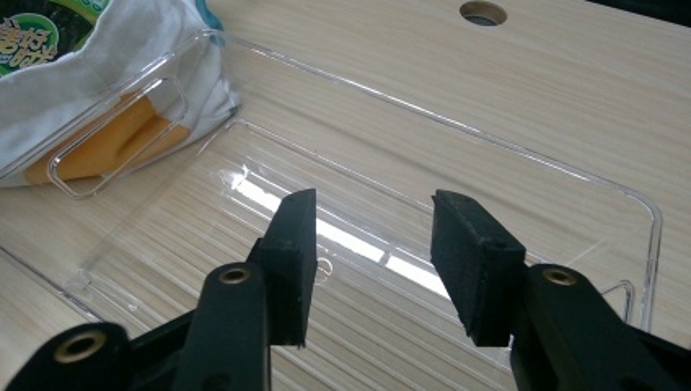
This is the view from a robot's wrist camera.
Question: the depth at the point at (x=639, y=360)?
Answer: about 5.0cm

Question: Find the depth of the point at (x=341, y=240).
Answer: about 22.6cm

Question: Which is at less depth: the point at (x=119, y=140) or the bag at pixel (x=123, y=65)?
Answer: the bag at pixel (x=123, y=65)

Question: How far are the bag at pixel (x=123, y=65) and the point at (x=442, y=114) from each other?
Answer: about 22.1cm

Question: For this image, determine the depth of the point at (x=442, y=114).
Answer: about 28.6cm

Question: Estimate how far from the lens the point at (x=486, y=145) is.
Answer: about 26.9cm

